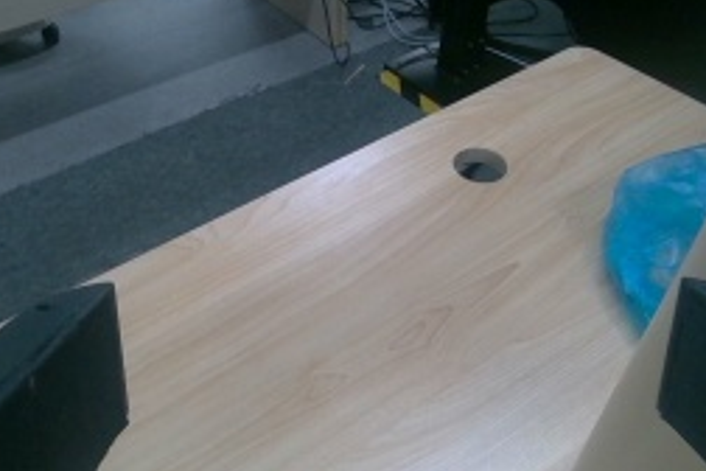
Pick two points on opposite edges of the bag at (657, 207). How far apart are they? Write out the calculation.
Real span: about 12.3 cm
Endpoints: (614, 287), (691, 147)
Apparent span = sqrt((691 - 614)^2 + (287 - 147)^2) = 160 px
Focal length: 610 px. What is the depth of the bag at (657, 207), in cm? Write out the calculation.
Distance from the camera = focal length * real span / apparent span = 610 * 12.3 / 160 = 46.9 cm
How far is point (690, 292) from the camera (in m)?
0.09
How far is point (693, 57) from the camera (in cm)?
128.9
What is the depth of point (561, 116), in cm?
60.3
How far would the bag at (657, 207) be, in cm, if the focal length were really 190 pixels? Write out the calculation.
Distance from the camera = focal length * real span / apparent span = 190 * 12.3 / 160 = 14.6 cm
